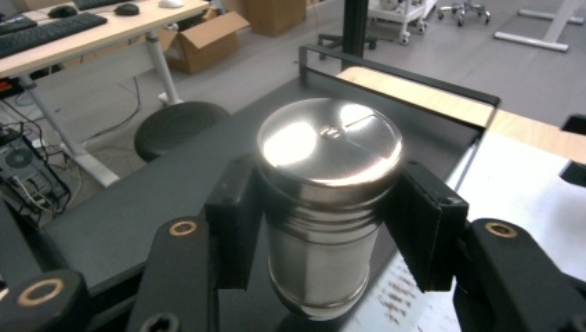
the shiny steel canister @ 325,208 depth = 2.6 in
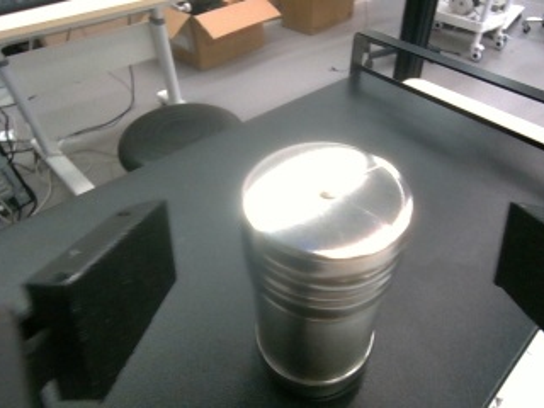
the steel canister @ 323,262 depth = 2.8 in
